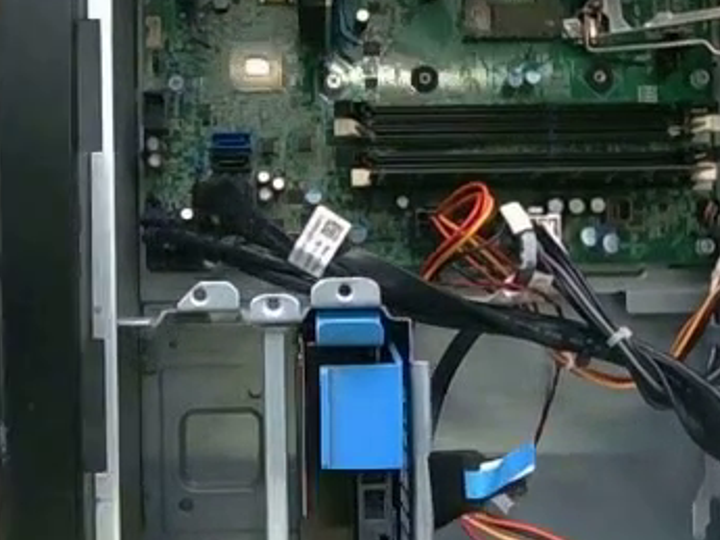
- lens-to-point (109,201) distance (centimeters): 19.5
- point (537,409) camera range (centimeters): 36.9
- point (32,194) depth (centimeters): 18.7
